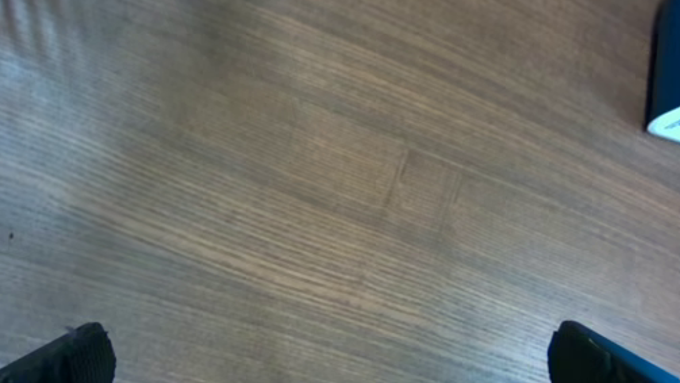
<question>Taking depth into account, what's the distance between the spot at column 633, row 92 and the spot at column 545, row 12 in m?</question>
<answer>0.084 m.</answer>
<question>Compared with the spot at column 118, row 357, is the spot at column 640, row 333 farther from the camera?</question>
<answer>Yes.</answer>
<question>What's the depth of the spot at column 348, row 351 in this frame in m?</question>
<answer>0.232 m.</answer>
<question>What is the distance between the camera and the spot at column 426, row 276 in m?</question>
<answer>0.248 m.</answer>
